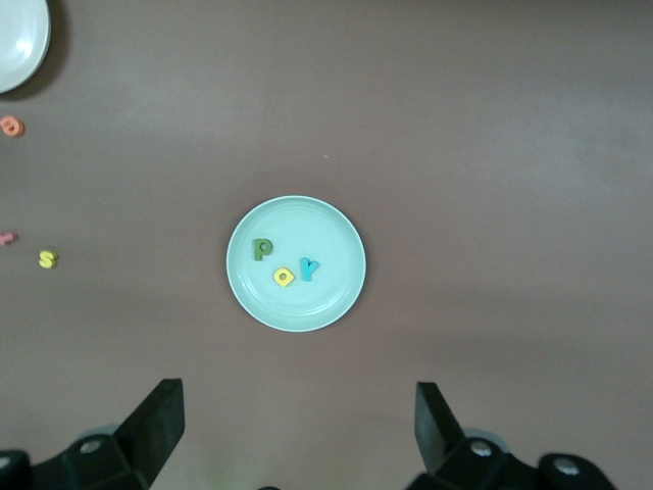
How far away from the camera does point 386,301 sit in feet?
1.950

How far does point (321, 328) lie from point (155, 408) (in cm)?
48.5

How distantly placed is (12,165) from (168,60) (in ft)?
0.916

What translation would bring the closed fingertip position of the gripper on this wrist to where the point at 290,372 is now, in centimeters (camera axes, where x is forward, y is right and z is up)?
(45.4, -5.0, -13.7)

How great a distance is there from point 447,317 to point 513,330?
0.340 ft

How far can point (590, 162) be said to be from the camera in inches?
21.81

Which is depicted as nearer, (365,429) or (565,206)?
(565,206)

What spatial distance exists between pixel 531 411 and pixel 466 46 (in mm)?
557

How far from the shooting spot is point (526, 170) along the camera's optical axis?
557 mm

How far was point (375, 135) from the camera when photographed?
1.816 feet

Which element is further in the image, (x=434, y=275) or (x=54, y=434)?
(x=54, y=434)

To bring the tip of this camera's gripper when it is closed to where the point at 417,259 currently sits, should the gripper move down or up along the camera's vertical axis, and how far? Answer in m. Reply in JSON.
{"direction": "up", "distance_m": 0.040}

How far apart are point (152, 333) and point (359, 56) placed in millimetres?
511

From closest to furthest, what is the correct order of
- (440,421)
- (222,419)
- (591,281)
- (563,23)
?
(440,421)
(563,23)
(591,281)
(222,419)

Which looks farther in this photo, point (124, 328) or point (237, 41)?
point (124, 328)

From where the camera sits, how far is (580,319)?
593mm

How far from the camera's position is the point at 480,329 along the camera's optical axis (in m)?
0.599

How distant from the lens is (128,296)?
0.602 metres

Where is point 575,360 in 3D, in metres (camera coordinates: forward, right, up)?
(0.604, 0.381, -0.177)

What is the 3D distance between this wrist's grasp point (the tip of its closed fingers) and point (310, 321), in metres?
0.429

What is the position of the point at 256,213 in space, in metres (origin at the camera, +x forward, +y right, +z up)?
(0.558, -0.102, 0.046)

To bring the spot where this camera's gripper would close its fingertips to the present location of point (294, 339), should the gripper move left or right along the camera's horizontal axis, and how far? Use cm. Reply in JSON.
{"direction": "left", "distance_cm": 4.3}

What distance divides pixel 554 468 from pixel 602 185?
58.9 centimetres

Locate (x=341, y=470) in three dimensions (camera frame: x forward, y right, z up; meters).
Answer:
(0.645, 0.020, -0.368)

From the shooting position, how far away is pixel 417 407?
144 millimetres

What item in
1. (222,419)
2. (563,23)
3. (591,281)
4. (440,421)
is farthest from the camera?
(222,419)

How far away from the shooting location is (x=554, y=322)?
59.5 cm
